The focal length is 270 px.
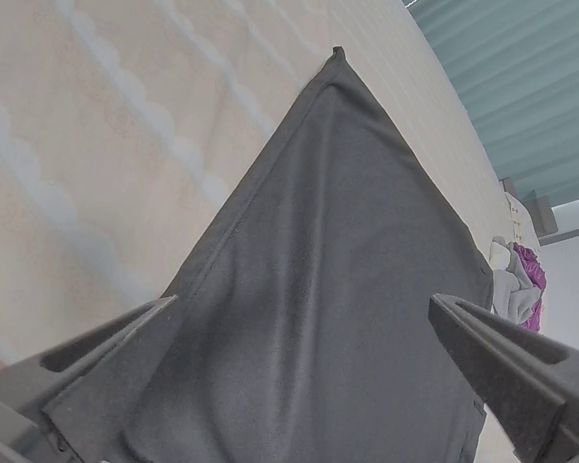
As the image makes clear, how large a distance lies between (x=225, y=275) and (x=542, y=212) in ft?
7.136

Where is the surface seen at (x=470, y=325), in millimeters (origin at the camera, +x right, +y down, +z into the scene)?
(51, 30, 70)

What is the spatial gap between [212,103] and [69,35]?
0.107m

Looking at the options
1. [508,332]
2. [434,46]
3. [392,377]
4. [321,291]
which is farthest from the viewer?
[434,46]

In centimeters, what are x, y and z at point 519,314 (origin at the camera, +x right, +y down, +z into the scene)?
(59.3, 25.3, 58.5)

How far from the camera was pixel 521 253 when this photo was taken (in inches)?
26.54

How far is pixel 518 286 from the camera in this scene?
0.595 m

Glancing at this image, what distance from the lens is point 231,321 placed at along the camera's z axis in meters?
0.164

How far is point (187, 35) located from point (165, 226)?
0.148m

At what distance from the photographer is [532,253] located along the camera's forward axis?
66.8cm

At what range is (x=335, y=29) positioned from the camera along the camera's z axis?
332 millimetres

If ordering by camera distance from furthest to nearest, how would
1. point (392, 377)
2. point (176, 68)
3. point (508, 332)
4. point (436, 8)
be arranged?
point (436, 8)
point (392, 377)
point (176, 68)
point (508, 332)

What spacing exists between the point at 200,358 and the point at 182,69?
0.186m

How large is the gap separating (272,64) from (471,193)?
687 millimetres

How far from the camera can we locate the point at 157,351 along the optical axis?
0.090m

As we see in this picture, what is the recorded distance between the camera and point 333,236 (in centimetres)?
23.1

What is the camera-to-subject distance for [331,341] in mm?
211

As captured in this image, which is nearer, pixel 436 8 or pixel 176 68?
pixel 176 68

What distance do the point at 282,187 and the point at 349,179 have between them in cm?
8.7

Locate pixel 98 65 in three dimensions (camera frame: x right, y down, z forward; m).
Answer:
(-0.118, -0.093, 0.125)

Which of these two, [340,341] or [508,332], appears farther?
[340,341]

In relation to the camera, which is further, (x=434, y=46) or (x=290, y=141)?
(x=434, y=46)

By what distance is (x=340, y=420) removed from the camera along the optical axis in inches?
8.01
